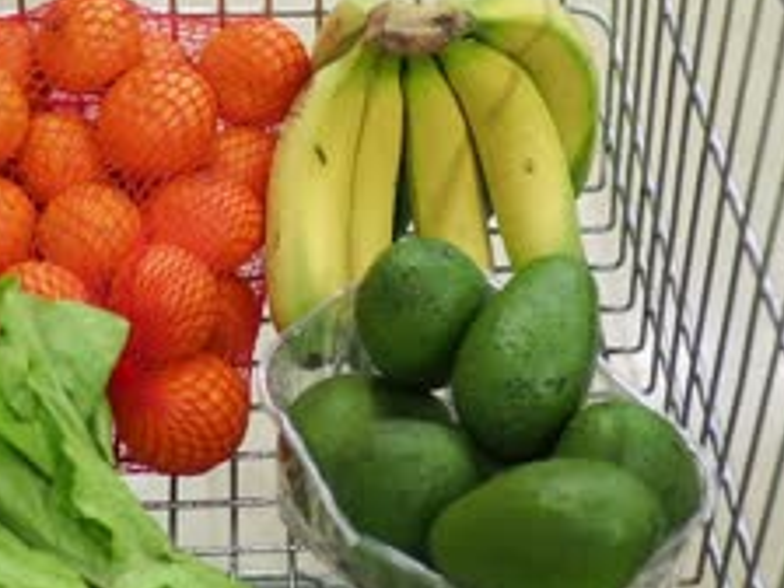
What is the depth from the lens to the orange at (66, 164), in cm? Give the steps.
Edges: (36, 113), (67, 189)
Actual size across the line of sight: about 4.5 cm
Size in the image = sqrt((67 - 36)^2 + (189 - 113)^2) = 82 px
Focal length: about 1670 px
Distance from the camera = focal length * actual size / size in the image = 1670 * 4.5 / 82 = 91.6 cm
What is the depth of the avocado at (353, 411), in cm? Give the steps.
Edges: (307, 449), (438, 397)
Actual size across the line of sight: about 6.4 cm
Size in the image = sqrt((438 - 307)^2 + (449 - 397)^2) = 141 px
Distance from the camera = focal length * actual size / size in the image = 1670 * 6.4 / 141 = 75.8 cm
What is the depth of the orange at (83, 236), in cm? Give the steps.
Edges: (118, 187), (58, 266)
Actual size across the line of sight: about 5.2 cm
Size in the image = sqrt((118 - 58)^2 + (266 - 187)^2) = 99 px
Distance from the camera = focal length * actual size / size in the image = 1670 * 5.2 / 99 = 87.7 cm
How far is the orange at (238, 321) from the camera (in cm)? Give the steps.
Edges: (243, 279), (231, 363)
Actual size across the line of sight: about 4.7 cm
Size in the image = sqrt((243 - 231)^2 + (363 - 279)^2) = 85 px
Distance from the camera = focal length * actual size / size in the image = 1670 * 4.7 / 85 = 92.3 cm
